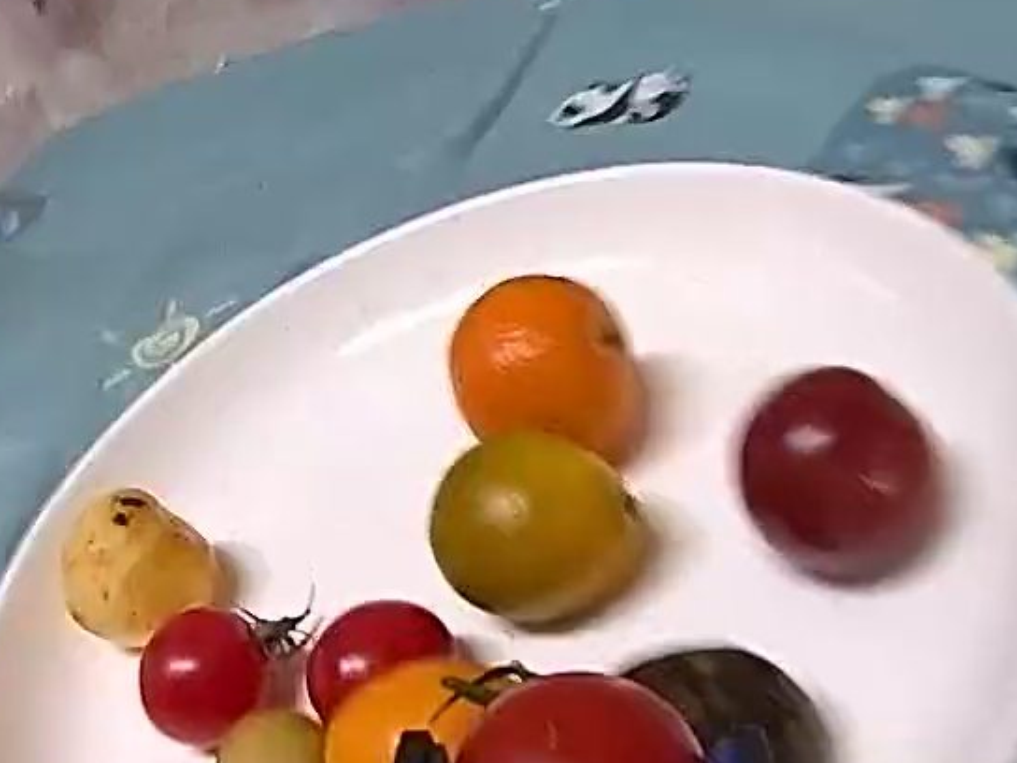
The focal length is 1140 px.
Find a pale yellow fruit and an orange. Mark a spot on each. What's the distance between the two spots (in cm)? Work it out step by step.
Pale yellow fruit: at (141, 565), depth ≈ 25.4 cm
Orange: at (535, 356), depth ≈ 24.3 cm
Gap in the image plane ≈ 10.4 cm
Depth gap = 25.4 - 24.3 = 1.1 cm
Total distance = sqrt(gap in the image plane^2 + depth gap^2) = sqrt(10.4^2 + 1.1^2) = 10.5 cm
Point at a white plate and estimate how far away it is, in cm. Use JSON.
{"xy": [307, 431], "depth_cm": 31.1}
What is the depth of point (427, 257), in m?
0.323
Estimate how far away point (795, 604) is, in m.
0.220
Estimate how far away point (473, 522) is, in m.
0.222
